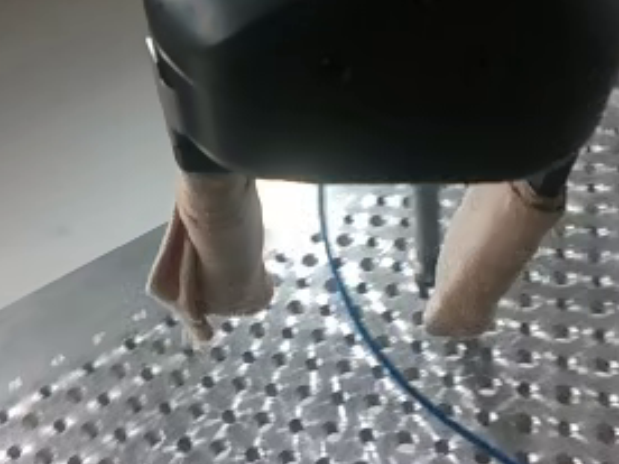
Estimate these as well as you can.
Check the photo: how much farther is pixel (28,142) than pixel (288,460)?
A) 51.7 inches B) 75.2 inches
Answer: A
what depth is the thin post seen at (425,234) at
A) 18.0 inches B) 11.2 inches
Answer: B
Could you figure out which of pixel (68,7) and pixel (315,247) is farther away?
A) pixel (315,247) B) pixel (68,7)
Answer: B
